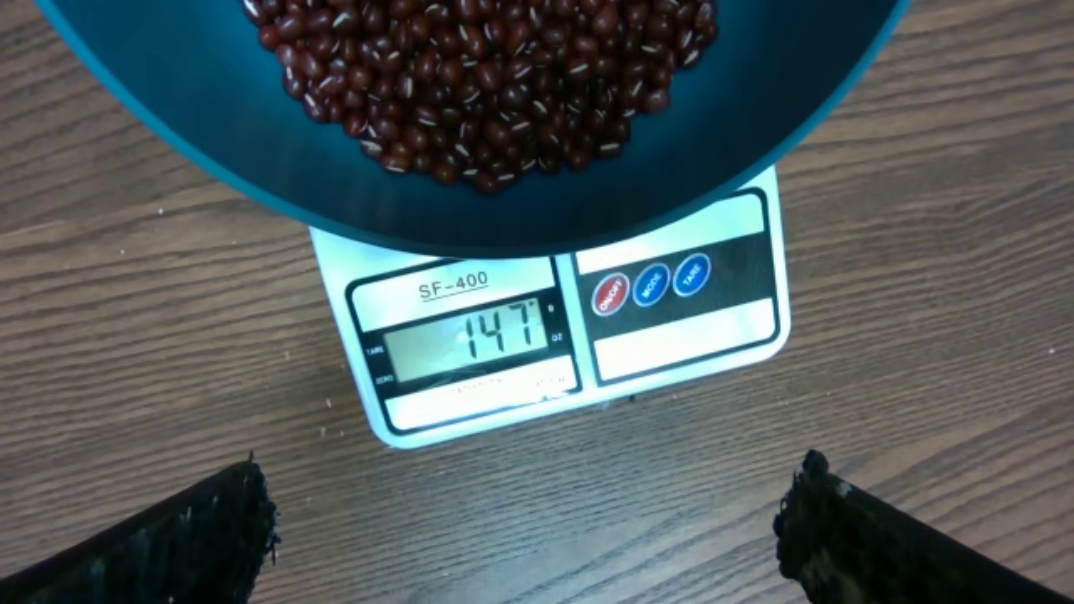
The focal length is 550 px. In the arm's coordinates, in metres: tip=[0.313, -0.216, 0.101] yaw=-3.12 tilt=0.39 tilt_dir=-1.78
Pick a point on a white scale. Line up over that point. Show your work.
White scale: at (494, 343)
Going straight down, the gripper lands at: (512, 379)
Error right in the image ≈ -0.007 m
Error up in the image ≈ 0.013 m
Image right, in the arm's axes = (cos(yaw), sin(yaw)) = (cos(-3.12), sin(-3.12)) = (-1.000, -0.022)
Image up, in the arm's axes = (-sin(yaw), cos(yaw)) = (0.022, -1.000)
Move = error right × image right + error up × image up = -0.007 × (-1.000, -0.022) + 0.013 × (0.022, -1.000) = (0.007, -0.013) m
Target = tip + move = (0.313, -0.216) + (0.007, -0.013) = (0.320, -0.229) m
Length of the move = √(0.007² + (-0.013)²) = 0.015 m
Lined up before moving (within 0.02 m)? 0.015 < 0.02, so yes
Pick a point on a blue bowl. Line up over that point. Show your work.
Blue bowl: at (177, 56)
Going straight down, the gripper lands at: (512, 379)
Error right in the image ≈ -0.071 m
Error up in the image ≈ 0.082 m
Image right, in the arm's axes = (cos(yaw), sin(yaw)) = (cos(-3.12), sin(-3.12)) = (-1.000, -0.022)
Image up, in the arm's axes = (-sin(yaw), cos(yaw)) = (0.022, -1.000)
Move = error right × image right + error up × image up = -0.071 × (-1.000, -0.022) + 0.082 × (0.022, -1.000) = (0.073, -0.080) m
Target = tip + move = (0.313, -0.216) + (0.073, -0.080) = (0.386, -0.296) m
Length of the move = √(0.073² + (-0.080)²) = 0.108 m
Lined up before moving (within 0.02 m)? 0.108 ≥ 0.02, so no
